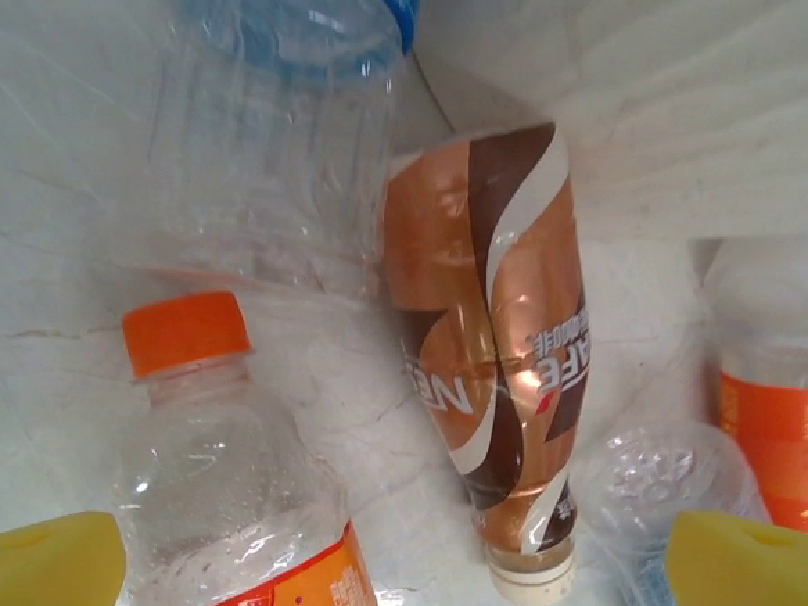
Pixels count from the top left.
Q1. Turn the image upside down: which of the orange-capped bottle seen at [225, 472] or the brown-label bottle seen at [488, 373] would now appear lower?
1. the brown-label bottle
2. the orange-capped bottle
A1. 1

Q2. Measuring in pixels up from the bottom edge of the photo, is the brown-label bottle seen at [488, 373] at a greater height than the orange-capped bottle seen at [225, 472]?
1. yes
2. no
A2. 1

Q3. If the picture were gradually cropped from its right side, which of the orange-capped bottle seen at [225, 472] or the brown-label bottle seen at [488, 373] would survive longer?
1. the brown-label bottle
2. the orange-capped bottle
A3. 2

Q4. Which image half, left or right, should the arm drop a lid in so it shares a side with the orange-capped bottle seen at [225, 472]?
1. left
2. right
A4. 1

